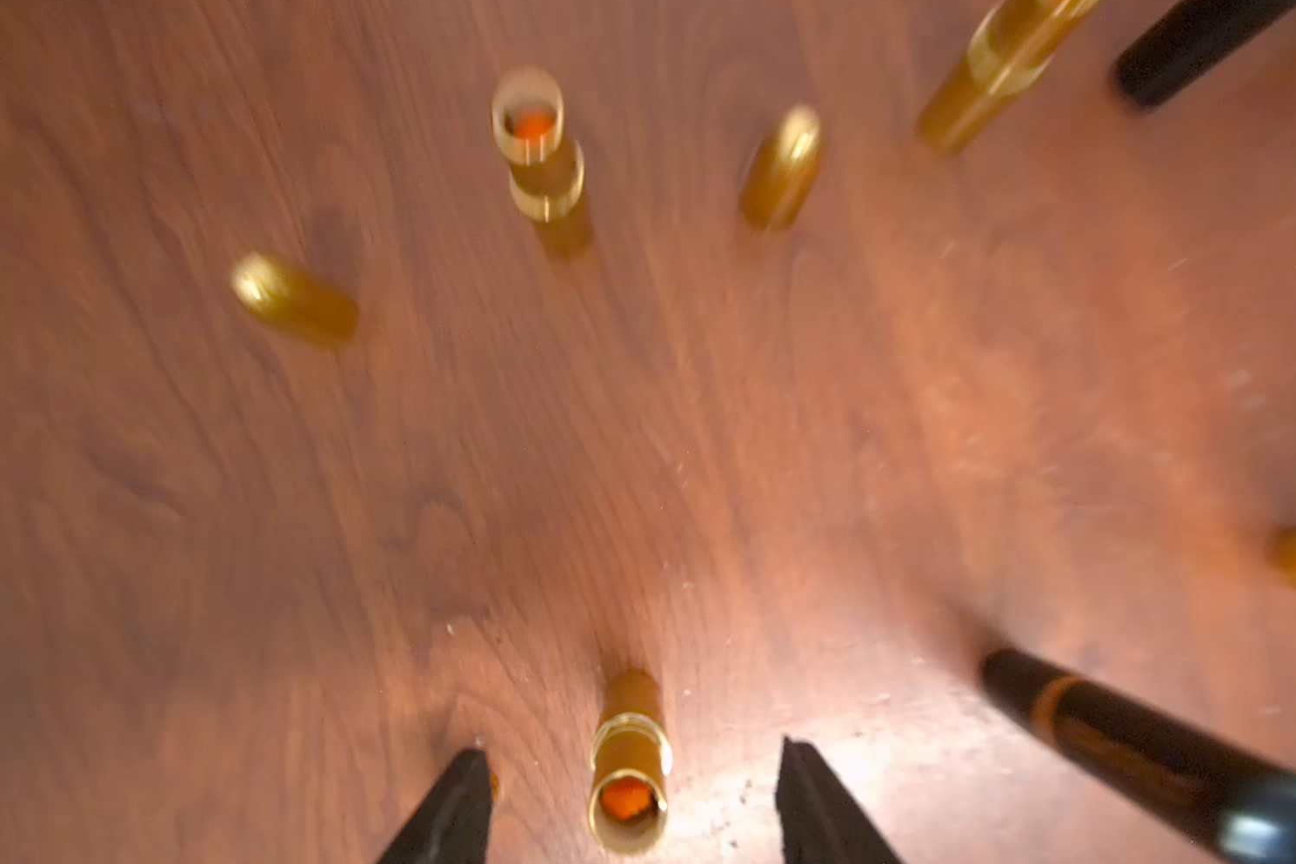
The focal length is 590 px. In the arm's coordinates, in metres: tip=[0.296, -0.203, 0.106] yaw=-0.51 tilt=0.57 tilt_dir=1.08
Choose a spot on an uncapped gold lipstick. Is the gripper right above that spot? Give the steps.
Uncapped gold lipstick: pixel (628, 764)
Going straight down, the gripper lands at: (644, 637)
Error right in the picture ≈ -0.003 m
Error up in the picture ≈ -0.013 m
Picture right, in the arm's axes = (cos(yaw), sin(yaw)) = (cos(-0.51), sin(-0.51)) = (0.873, -0.488)
Picture up, in the arm's axes = (-sin(yaw), cos(yaw)) = (0.488, 0.873)
Move = error right × picture right + error up × picture up = -0.003 × (0.873, -0.488) + (-0.013) × (0.488, 0.873) = (-0.009, -0.010) m
Goal = tip + move = (0.296, -0.203) + (-0.009, -0.010) = (0.287, -0.213) m
Length of the move = √((-0.009)² + (-0.010)²) = 0.013 m
Lined up (within 0.02 m)? 0.013 < 0.02, so yes
